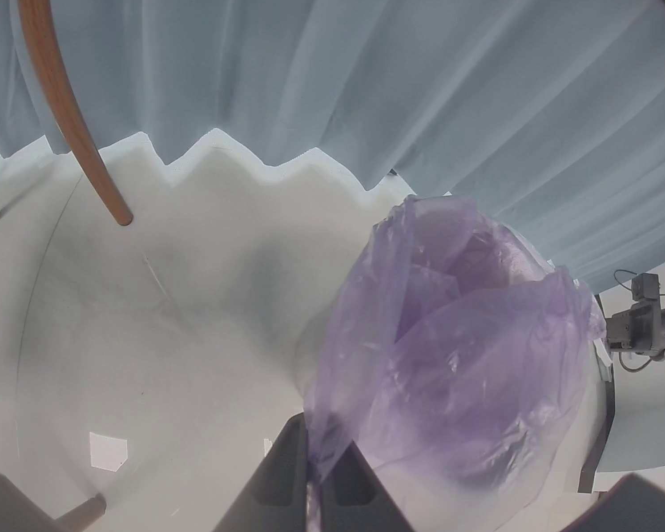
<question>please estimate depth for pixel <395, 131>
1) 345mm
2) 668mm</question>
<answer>1)</answer>
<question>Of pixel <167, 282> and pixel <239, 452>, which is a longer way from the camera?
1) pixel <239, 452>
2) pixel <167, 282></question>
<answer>2)</answer>
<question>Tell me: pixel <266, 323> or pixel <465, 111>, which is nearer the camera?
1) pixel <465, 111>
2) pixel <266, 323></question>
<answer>2)</answer>
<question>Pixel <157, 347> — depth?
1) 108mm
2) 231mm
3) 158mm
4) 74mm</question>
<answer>2)</answer>
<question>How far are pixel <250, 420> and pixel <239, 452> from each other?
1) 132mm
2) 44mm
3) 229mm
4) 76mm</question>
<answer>2)</answer>
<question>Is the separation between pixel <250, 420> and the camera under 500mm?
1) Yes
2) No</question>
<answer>1)</answer>
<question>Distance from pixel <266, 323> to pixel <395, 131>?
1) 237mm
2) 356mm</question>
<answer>2)</answer>
